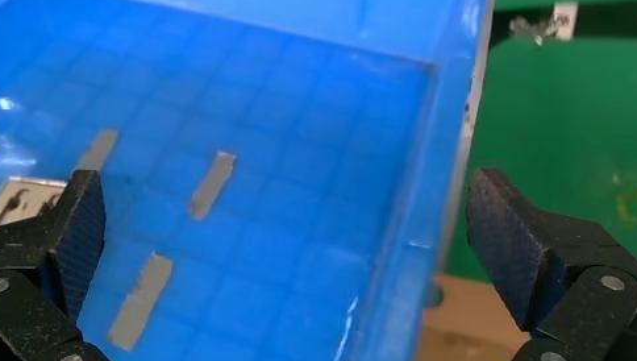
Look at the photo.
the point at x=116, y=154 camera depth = 0.309m.
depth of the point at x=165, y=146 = 0.314m.
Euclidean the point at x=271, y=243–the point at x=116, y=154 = 0.105m.
